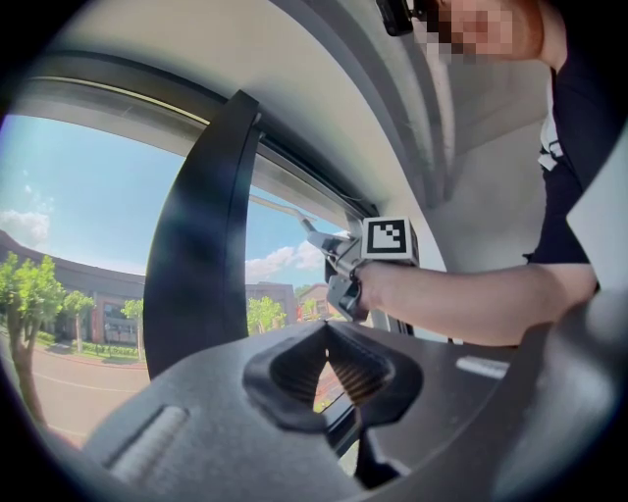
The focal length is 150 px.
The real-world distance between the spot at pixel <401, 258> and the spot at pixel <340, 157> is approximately 56.4 centimeters.
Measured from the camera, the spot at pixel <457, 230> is 123.8 centimeters away.
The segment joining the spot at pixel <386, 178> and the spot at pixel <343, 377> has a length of 85.9 centimeters.
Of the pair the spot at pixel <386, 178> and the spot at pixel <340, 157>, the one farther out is the spot at pixel <386, 178>.
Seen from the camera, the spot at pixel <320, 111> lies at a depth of 37.6 centimeters.
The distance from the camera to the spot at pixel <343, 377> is 8.4 centimeters.
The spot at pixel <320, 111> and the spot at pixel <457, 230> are 171.6 centimeters apart.
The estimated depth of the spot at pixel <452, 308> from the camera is 12.0 centimeters.
